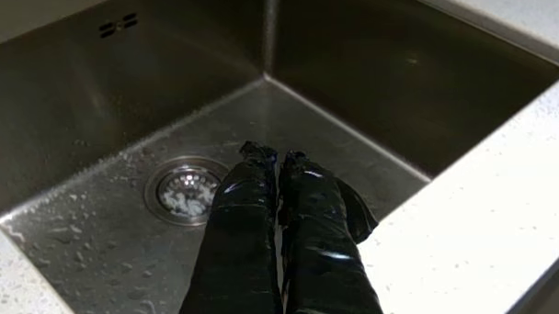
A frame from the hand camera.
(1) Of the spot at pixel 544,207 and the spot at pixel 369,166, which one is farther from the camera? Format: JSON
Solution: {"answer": "spot at pixel 369,166"}
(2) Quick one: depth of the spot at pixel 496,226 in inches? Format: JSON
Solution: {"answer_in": 16.7}
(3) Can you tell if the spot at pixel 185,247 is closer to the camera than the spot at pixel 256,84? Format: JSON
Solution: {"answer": true}
